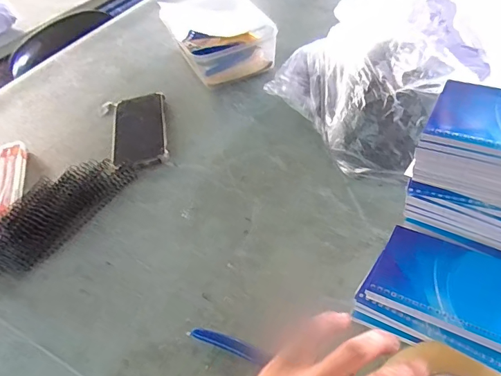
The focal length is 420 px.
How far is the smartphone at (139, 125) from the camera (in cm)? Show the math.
Opposite edges: (142, 95), (141, 166)
True size across the view ≈ 11.4 cm
Size in pixels = √((142 - 141)² + (166 - 95)²) = 71 px
Distance = focal length × true size / size in pixels = 420 × 11.4 / 71 = 67.4 cm
